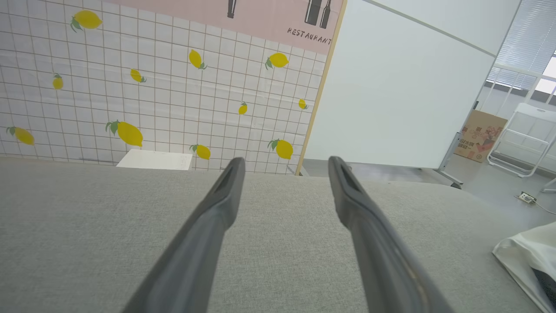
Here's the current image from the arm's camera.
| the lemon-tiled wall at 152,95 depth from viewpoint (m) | 0.721 |
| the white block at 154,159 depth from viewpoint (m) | 0.758 |
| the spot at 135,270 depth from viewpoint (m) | 0.181 |
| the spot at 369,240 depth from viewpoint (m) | 0.065 |
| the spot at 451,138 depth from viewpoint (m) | 1.427 |
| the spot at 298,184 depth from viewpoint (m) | 0.375 |
